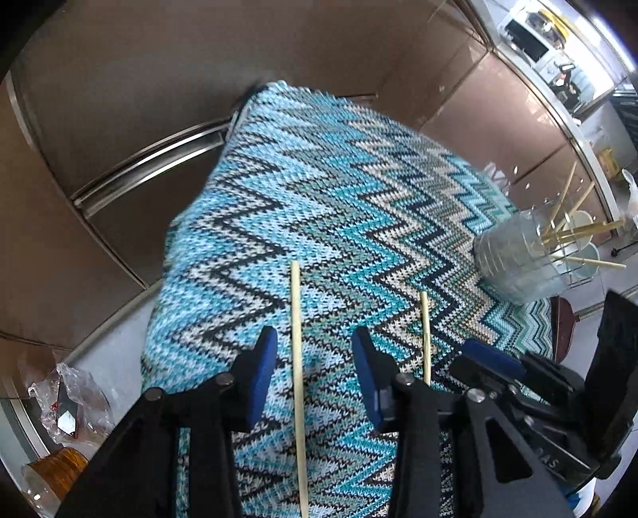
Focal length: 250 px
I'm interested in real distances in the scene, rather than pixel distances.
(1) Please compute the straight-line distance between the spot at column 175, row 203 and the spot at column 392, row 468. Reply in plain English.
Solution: My estimate is 395 mm.
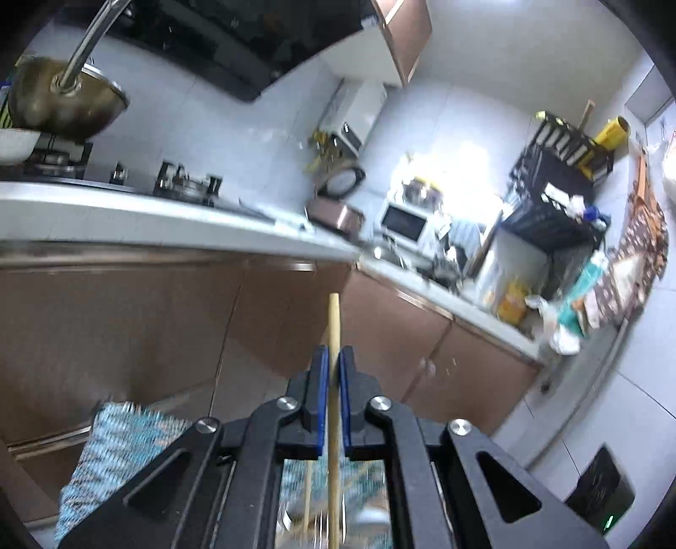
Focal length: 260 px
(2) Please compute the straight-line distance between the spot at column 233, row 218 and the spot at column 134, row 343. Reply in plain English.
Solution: My estimate is 291 mm.
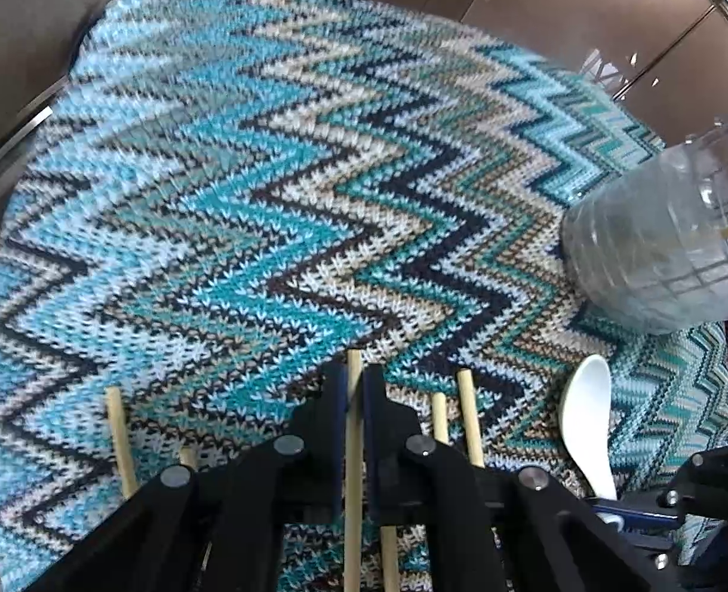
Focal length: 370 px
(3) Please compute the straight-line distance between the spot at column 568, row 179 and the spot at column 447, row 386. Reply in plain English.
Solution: My estimate is 163 mm.
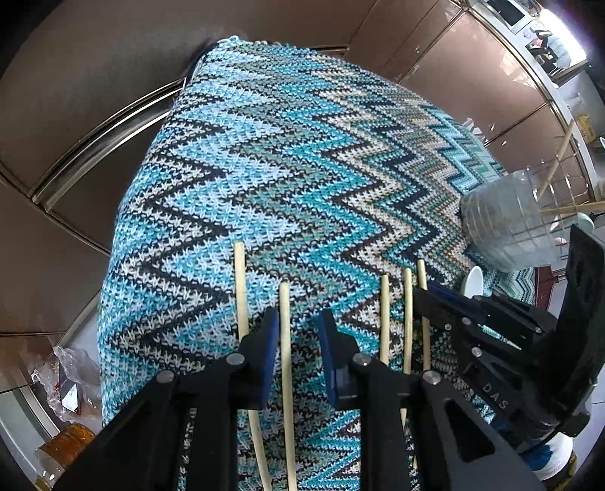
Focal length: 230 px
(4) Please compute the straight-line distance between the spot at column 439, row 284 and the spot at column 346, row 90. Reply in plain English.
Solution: My estimate is 208 mm.
